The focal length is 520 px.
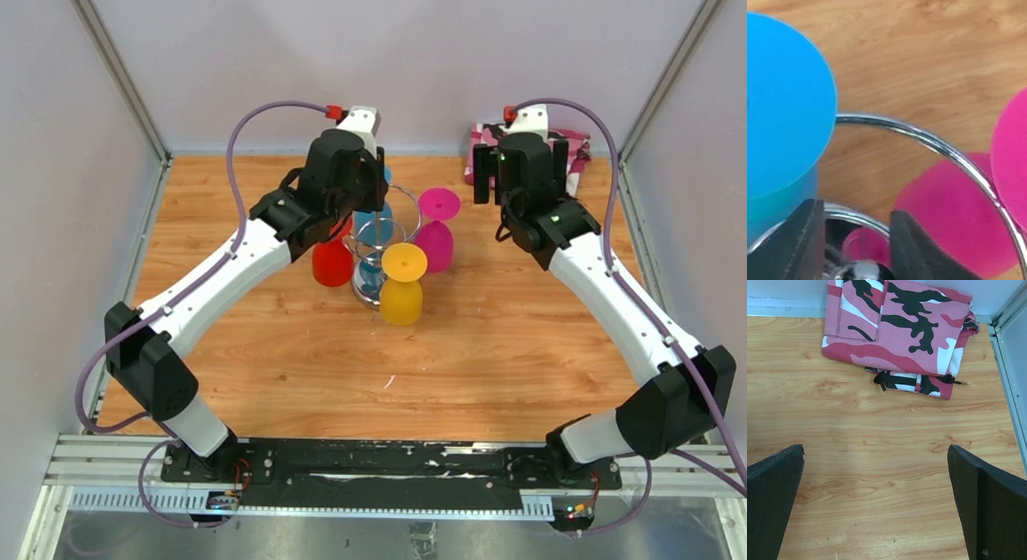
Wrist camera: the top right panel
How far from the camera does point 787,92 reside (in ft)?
0.644

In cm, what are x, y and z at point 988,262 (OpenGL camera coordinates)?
(5.4, -6.5, -28.0)

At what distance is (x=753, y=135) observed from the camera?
18.9cm

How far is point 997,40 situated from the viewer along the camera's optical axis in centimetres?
51.3

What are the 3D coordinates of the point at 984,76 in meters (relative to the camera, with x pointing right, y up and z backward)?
(0.090, 0.059, -0.498)

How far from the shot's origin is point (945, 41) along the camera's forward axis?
0.500m

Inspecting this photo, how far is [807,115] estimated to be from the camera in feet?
0.639

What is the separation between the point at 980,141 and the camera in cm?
47.8

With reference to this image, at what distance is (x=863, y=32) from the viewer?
0.483 metres

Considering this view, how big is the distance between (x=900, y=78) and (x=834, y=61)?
0.061 m

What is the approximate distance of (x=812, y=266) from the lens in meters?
0.123

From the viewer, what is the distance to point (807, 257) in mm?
111

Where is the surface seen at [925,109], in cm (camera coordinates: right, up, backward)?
(3.4, 2.7, -47.4)

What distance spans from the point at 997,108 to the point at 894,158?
11.2 cm

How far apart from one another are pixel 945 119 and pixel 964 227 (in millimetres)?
211
